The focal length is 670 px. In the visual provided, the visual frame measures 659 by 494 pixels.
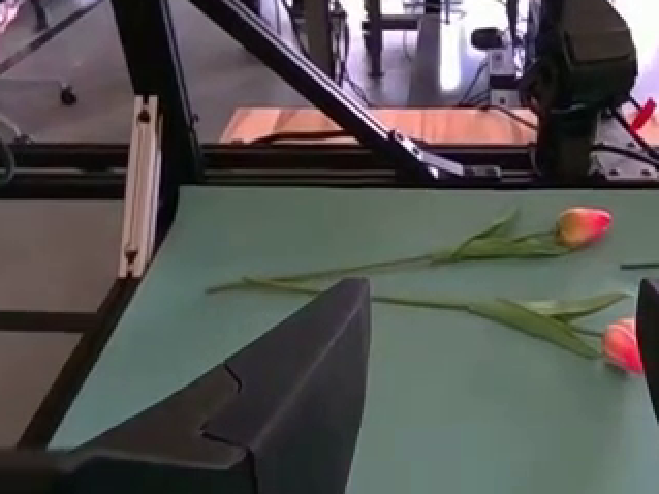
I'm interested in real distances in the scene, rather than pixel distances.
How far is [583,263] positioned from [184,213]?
1.174ft

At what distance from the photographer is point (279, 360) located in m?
0.078

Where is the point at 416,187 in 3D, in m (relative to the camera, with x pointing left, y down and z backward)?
(-0.084, -0.057, -0.637)

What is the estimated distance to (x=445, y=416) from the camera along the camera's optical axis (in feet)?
1.428

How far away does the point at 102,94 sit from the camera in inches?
117.49

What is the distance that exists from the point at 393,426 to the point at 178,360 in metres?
0.163

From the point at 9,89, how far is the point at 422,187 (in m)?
2.889

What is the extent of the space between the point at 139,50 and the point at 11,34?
10.866 feet

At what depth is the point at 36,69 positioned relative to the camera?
128.81 inches

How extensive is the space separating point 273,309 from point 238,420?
469 mm

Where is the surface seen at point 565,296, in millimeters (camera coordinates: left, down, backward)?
(-184, 39, -505)

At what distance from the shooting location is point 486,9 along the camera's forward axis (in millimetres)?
2798

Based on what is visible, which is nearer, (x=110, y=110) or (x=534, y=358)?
(x=534, y=358)

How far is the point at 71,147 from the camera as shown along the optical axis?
74.1 cm

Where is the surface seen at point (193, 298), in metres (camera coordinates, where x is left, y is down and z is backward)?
(0.102, 0.039, -0.553)

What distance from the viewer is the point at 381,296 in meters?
0.528

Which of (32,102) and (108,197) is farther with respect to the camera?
(32,102)

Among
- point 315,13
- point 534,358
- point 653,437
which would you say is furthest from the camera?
point 315,13

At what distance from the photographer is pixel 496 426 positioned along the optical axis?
16.69 inches

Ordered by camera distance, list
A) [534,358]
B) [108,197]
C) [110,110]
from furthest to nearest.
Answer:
[110,110], [108,197], [534,358]

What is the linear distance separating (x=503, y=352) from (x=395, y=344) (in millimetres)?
78

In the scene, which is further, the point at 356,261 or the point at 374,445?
the point at 356,261

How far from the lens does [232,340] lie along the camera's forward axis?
0.513 metres
